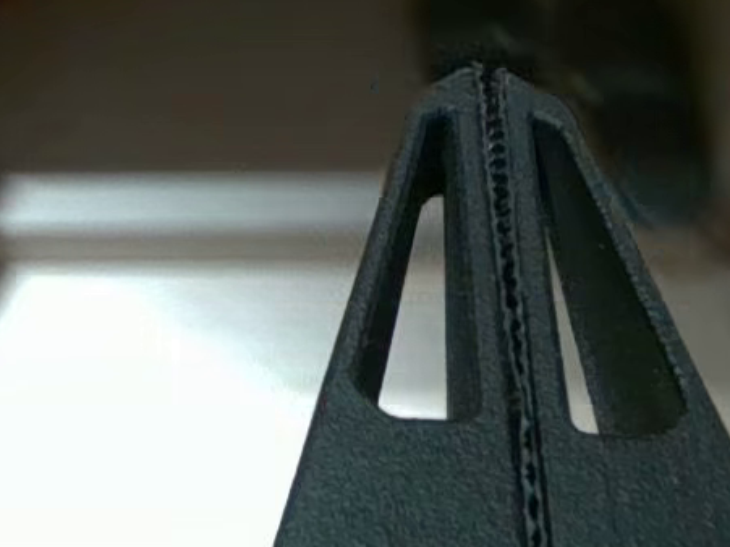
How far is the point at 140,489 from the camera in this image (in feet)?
2.850

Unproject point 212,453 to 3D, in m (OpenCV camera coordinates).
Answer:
(-0.124, 0.145, 0.878)

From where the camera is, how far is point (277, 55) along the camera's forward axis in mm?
984

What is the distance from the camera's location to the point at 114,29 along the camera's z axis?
100.1cm

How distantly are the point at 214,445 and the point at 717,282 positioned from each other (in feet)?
1.489

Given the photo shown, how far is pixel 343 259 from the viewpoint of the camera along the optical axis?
3.079ft

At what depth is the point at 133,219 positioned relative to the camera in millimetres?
911

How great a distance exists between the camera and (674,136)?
0.875 meters

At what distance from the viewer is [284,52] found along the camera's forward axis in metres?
0.985

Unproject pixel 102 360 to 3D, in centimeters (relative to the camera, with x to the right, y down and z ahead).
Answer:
(-22.4, 7.2, 91.5)

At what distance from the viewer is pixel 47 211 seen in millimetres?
915

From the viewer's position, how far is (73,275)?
95.2cm

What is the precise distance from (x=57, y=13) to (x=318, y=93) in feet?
0.902

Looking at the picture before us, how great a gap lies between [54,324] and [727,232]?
0.583 metres

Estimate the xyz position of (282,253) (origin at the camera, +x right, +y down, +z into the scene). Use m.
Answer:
(-0.073, -0.020, 0.938)
